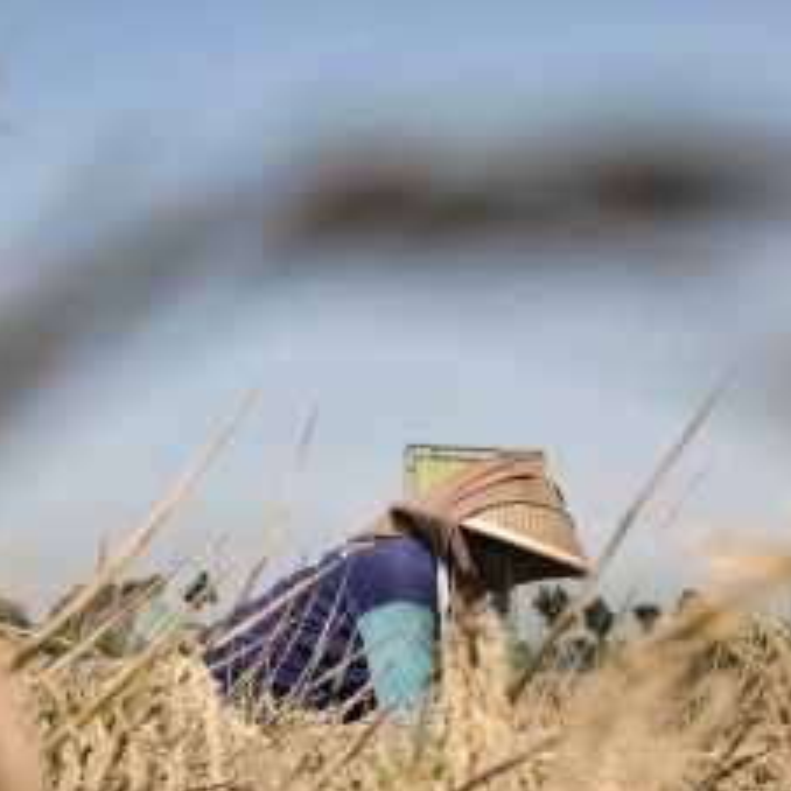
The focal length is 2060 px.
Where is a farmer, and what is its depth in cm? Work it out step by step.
Location: (397, 593)
Edge pixels: (222, 691), (558, 495)
Apparent span = √((558 - 222)² + (691 - 495)²) = 389 px
Physical span ≈ 87.7 cm
Distance from the camera = focal length · physical span / apparent span = 2060 · 87.7 / 389 = 464.4 cm
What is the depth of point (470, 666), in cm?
207.5
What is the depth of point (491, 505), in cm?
477.0
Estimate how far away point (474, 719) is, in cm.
206.1
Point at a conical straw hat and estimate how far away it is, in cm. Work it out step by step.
Location: (533, 533)
Edge pixels: (477, 512), (586, 554)
Apparent span = √((586 - 477)² + (554 - 512)²) = 117 px
Physical span ≈ 27.1 cm
Distance from the camera = focal length · physical span / apparent span = 2060 · 27.1 / 117 = 477.1 cm
